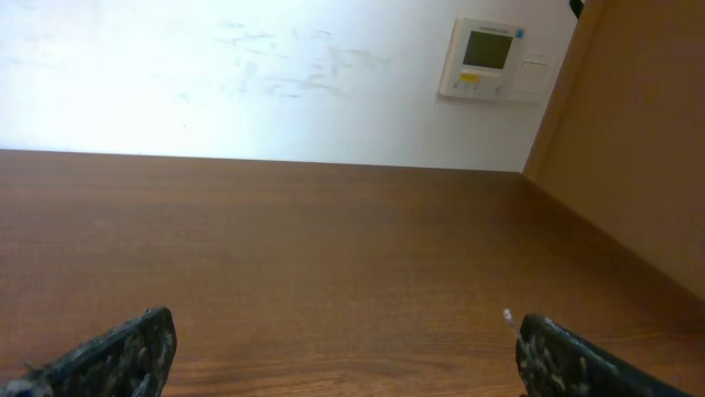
I'd like to know which is nearer the camera: the surface at (201, 313) or the wooden side panel near (639, 145).
=> The surface at (201, 313), by the look of it.
Estimate the distance from the camera to the surface at (627, 360). Answer in cm.
=> Approximately 34.0 cm.
Distance between the surface at (628, 346) and the wall thermostat near (485, 57) please
Answer in cm.
=> Approximately 47.3 cm.
Say how far the wooden side panel near (639, 145) is from the surface at (594, 60). Answer in cm.
=> Looks like 17.6 cm.
What's the distance to the surface at (628, 346) from the camera position? Answer in cm.
=> About 35.6 cm.
distance from camera to the wall thermostat near (485, 57)? Answer in cm.
=> About 61.7 cm from the camera.
